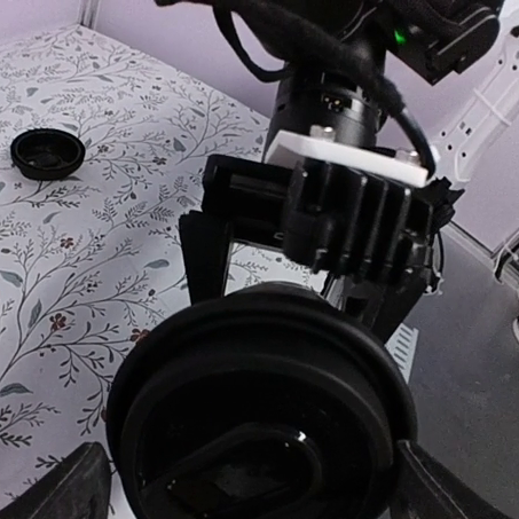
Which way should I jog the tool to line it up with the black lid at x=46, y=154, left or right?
Left.

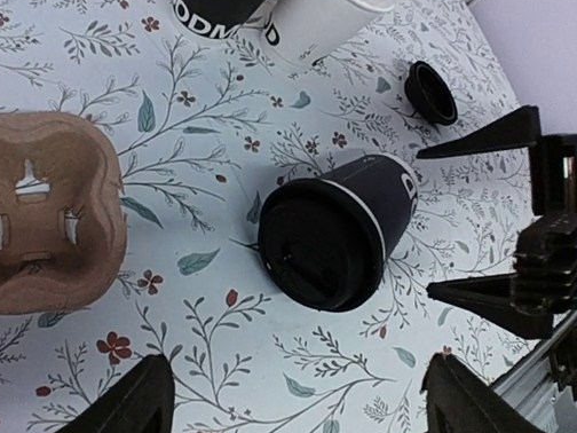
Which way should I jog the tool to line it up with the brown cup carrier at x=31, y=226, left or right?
Left.

